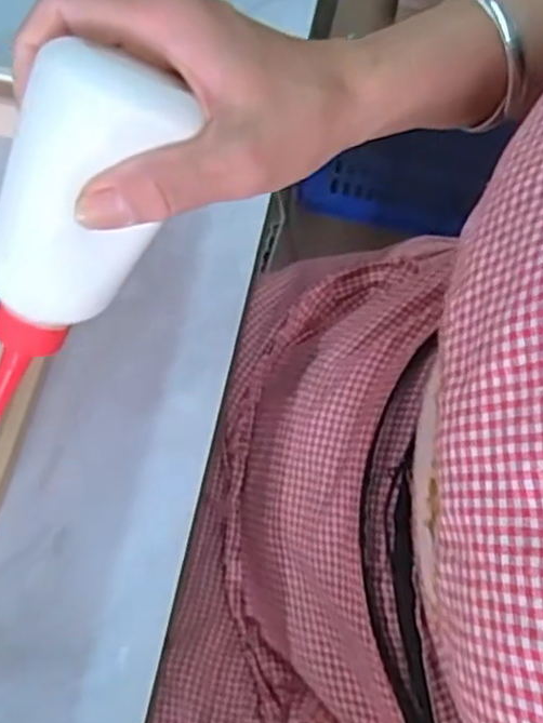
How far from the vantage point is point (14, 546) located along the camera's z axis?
1.177 ft

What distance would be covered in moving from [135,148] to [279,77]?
0.059m

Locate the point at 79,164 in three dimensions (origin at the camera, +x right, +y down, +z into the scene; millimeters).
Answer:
(-65, -67, 248)

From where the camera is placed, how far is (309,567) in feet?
1.313

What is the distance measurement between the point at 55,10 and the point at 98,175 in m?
0.061

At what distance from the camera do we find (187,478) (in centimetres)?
37.3

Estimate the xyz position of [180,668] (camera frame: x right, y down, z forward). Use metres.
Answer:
(-0.052, 0.168, 0.454)

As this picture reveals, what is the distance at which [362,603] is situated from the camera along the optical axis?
370 mm

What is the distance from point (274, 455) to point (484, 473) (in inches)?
9.42

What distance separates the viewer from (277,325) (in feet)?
1.570

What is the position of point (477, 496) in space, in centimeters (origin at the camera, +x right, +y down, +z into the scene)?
(5.1, 3.2, 19.5)

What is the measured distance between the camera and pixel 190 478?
14.70 inches

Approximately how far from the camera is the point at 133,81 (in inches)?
9.64

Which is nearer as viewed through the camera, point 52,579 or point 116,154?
point 116,154

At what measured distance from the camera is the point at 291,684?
42.1 centimetres

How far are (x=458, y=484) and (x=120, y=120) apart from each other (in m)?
0.156

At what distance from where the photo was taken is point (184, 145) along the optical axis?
25.1 cm

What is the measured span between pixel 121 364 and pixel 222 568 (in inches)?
6.69

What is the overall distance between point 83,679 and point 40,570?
49 millimetres
